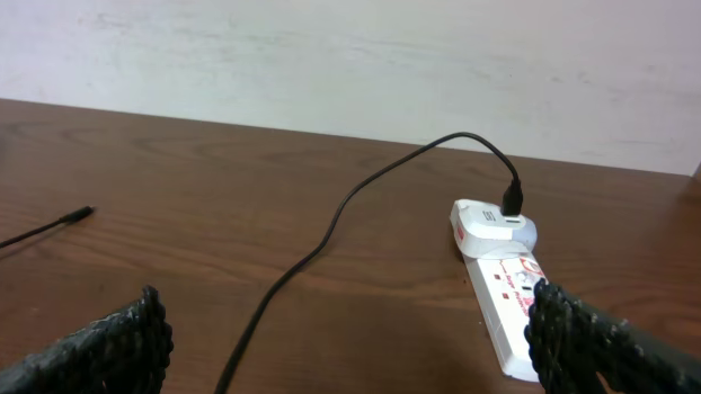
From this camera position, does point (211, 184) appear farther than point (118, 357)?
Yes

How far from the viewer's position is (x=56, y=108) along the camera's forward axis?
0.607m

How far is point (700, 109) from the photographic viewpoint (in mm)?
571

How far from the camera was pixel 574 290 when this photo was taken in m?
0.355

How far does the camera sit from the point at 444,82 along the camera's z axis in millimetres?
567

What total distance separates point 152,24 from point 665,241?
2.466 ft

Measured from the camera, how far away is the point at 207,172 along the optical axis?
18.82 inches

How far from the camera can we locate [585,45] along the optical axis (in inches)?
20.91

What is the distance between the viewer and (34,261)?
31.8cm

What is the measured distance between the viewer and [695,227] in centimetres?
47.8

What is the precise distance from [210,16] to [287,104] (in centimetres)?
16.8

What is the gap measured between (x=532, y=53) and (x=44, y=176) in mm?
678

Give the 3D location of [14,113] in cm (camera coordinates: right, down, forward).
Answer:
(-55.4, -13.8, 58.3)

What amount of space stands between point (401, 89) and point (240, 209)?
319 millimetres

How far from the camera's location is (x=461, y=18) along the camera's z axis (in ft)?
1.702

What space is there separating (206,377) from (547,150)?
0.602m

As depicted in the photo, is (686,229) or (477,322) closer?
(477,322)

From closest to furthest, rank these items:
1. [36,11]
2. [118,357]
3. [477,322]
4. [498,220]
[118,357] < [477,322] < [498,220] < [36,11]

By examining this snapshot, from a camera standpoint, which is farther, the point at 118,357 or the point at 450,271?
the point at 450,271

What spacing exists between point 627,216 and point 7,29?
943 millimetres

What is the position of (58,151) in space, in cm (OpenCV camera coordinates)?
(-40.7, -6.4, 49.4)

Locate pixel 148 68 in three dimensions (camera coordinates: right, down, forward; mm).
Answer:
(-323, -206, 570)

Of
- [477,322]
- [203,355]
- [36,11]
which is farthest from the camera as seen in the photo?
[36,11]
